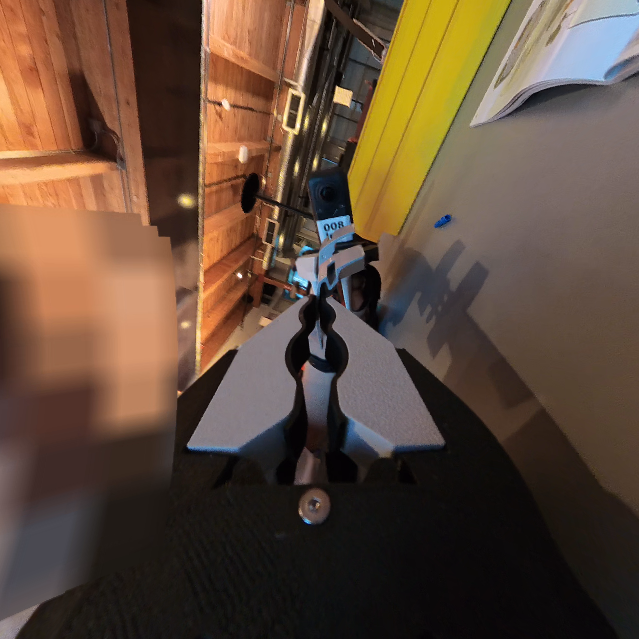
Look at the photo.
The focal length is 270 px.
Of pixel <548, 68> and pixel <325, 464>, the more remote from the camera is pixel <325, 464>.
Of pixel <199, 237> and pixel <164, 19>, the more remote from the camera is pixel <199, 237>.
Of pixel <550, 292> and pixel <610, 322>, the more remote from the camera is pixel <550, 292>.
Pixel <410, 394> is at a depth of 7.8 centimeters.
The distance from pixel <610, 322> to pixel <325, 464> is 21.7 centimeters.
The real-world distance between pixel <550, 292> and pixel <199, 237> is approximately 353.0 centimeters.
